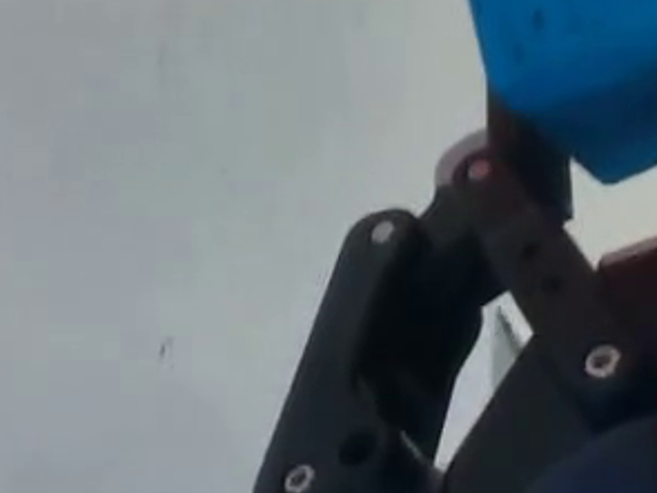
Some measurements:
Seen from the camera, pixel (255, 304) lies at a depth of 0.62 m.
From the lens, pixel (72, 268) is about 0.59 m away.
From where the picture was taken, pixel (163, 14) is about 0.49 m away.
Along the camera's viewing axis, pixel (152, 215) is 0.57 m out.
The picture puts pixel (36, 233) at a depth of 0.57 m.
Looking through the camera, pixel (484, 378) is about 0.68 m away.
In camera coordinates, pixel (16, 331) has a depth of 0.61 m.
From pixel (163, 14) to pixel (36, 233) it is 0.13 m.
